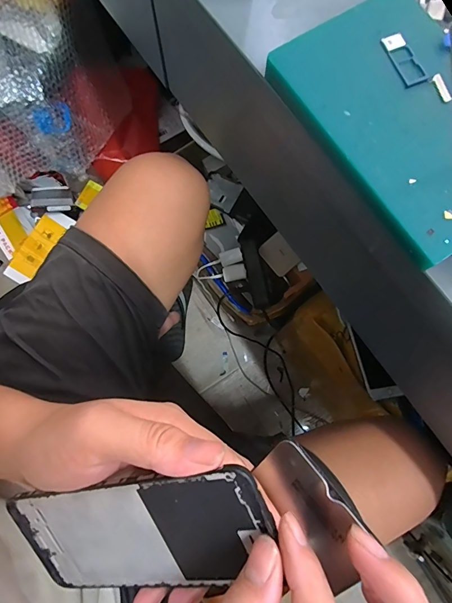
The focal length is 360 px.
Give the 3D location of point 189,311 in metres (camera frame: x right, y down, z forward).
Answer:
(-0.094, 0.027, 0.939)

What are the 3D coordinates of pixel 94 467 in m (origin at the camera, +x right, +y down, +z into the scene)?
(-0.067, 0.084, 0.183)

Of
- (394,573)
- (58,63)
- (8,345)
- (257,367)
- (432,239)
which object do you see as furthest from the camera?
(257,367)

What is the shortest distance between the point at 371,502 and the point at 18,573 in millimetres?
327

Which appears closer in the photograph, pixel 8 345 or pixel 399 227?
pixel 399 227

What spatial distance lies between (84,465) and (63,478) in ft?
0.065

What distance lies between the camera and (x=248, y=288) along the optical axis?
70.3cm

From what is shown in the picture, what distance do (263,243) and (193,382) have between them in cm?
40.0

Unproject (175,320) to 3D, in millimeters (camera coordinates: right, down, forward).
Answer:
(-122, 47, 872)

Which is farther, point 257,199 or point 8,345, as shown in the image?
point 257,199

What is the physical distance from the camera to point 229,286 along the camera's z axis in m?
0.723

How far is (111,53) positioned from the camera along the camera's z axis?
3.199 feet

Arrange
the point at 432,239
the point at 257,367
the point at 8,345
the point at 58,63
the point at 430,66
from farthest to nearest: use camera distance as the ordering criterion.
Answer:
1. the point at 257,367
2. the point at 58,63
3. the point at 8,345
4. the point at 430,66
5. the point at 432,239

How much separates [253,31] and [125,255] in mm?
231

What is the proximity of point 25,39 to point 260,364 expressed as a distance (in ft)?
2.684

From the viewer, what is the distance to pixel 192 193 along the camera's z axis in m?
0.410

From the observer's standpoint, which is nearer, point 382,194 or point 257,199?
point 382,194

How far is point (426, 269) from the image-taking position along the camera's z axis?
0.213 metres

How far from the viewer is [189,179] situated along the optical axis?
40.6cm

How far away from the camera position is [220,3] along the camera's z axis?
0.254 metres

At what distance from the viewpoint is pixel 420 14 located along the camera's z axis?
0.234 metres

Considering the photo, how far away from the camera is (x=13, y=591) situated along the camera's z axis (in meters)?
0.260
